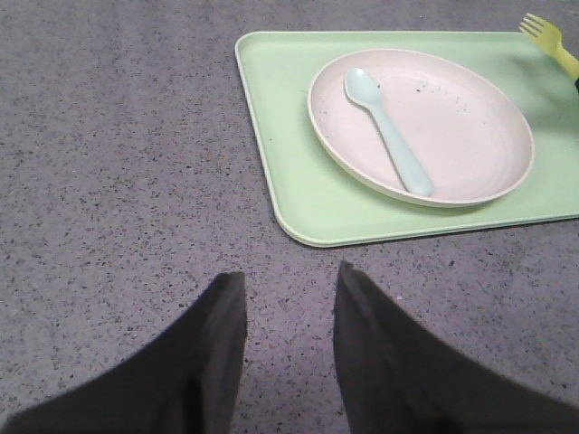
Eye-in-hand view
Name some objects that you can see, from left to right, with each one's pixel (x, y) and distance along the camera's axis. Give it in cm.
green tray: [315, 202]; 34.5 cm
light blue spoon: [359, 87]; 42.7 cm

